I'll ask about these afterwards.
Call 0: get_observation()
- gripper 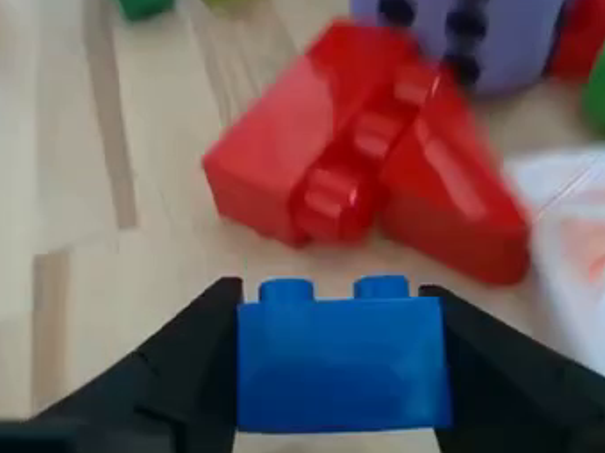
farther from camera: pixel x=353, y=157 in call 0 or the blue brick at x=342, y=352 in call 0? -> pixel x=353, y=157 in call 0
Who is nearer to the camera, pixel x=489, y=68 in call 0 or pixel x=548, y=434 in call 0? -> pixel x=548, y=434 in call 0
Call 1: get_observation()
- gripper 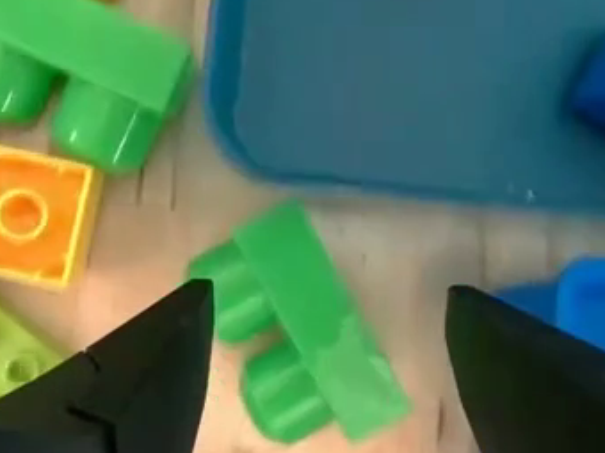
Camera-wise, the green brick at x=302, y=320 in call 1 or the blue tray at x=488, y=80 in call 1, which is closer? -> the green brick
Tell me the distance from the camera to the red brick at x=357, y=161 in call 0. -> 20.9 cm
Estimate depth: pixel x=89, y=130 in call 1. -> 14.4 cm
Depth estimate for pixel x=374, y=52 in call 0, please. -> 23.6 cm
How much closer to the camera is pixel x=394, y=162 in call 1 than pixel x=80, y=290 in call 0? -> 3.3 cm
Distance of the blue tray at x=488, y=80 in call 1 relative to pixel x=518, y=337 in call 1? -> 12.6 cm
